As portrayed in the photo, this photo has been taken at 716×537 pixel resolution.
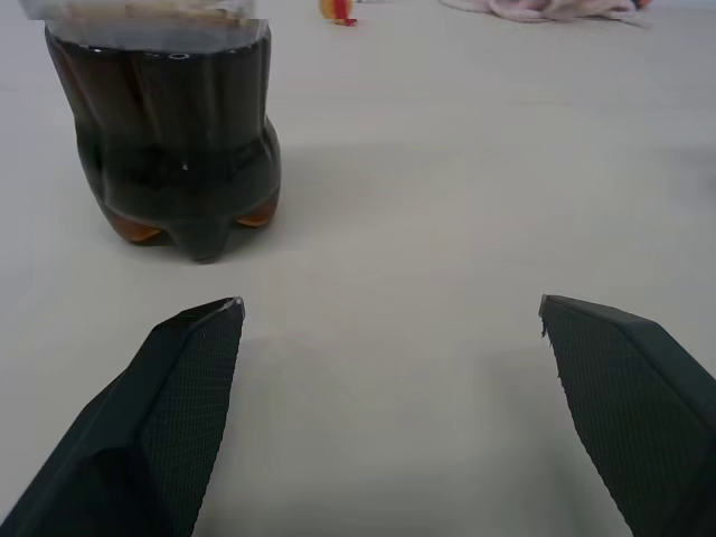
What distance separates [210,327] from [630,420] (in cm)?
7.4

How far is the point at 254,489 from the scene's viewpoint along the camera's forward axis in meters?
0.090

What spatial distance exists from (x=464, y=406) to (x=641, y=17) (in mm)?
681

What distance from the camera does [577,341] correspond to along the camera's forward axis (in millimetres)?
87

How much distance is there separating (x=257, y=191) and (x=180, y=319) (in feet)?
0.233

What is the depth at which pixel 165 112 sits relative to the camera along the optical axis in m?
0.117

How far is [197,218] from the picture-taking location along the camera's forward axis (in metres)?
0.135

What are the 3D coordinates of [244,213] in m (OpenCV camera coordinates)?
(-0.036, -0.019, 0.144)

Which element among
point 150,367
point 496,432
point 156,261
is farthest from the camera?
point 156,261

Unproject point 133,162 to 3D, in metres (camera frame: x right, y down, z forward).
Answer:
(-0.064, -0.031, 0.126)

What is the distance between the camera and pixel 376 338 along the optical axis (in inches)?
5.02

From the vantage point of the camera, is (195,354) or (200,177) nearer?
(195,354)

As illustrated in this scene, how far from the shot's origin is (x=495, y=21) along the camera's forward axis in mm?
471

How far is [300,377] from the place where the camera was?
11.5cm

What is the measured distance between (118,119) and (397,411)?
0.107 metres

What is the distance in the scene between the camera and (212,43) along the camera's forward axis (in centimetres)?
11.2

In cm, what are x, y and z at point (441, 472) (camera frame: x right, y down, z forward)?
(1.9, 4.6, 10.0)

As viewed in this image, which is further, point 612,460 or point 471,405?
point 471,405

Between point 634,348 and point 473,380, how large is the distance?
0.166 feet

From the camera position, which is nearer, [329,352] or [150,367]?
[150,367]

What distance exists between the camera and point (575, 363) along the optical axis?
3.42 inches

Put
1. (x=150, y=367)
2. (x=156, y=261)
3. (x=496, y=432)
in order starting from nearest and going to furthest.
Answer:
(x=150, y=367), (x=496, y=432), (x=156, y=261)
